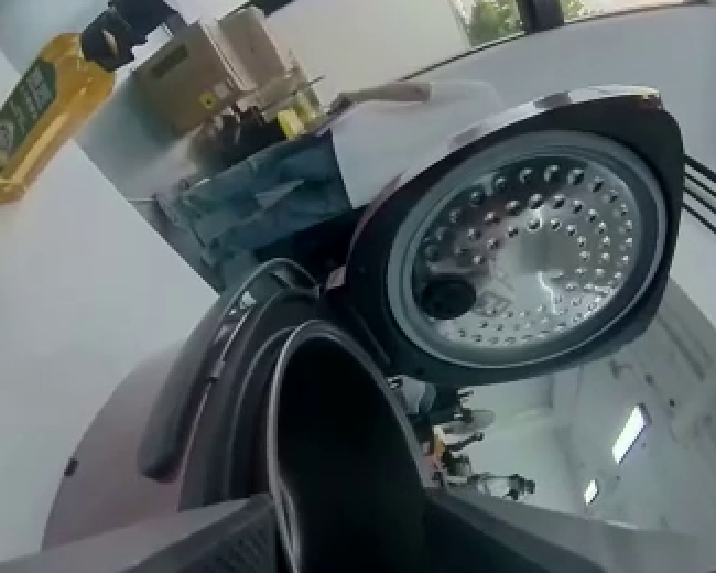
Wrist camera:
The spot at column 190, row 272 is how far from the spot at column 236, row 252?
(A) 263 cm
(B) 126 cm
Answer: B
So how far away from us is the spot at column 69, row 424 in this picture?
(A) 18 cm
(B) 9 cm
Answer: A
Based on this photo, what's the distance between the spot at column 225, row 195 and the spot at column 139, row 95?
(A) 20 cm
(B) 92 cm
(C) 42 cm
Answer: B
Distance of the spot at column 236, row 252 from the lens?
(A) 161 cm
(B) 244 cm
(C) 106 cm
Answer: A
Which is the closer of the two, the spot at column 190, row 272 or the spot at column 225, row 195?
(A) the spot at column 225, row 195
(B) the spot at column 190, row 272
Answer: B
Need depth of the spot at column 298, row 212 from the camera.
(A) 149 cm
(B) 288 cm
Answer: A
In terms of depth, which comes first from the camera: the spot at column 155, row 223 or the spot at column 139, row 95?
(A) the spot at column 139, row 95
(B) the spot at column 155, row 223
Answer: B
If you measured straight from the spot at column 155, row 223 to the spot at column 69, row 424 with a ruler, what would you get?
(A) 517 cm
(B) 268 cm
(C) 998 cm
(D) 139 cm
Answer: D
